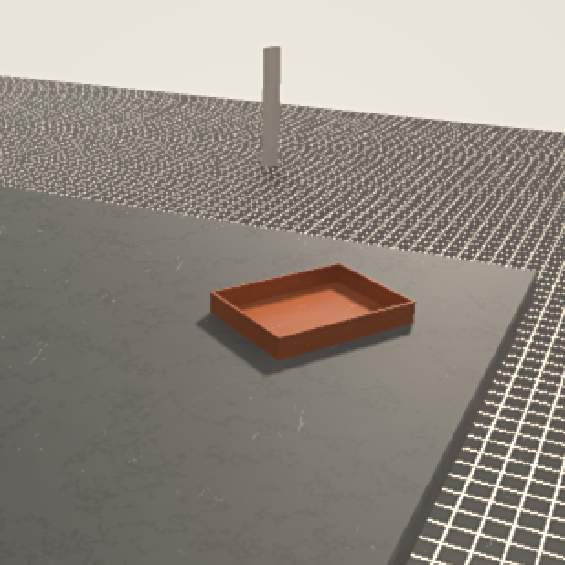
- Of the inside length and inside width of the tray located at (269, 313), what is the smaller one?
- around 11.1 cm
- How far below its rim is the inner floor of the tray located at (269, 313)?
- around 1.9 cm
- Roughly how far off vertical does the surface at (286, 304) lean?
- around 89 degrees
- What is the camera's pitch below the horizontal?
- around 22 degrees
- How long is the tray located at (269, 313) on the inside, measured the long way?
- around 14.4 cm
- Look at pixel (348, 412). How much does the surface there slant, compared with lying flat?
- around 0 degrees
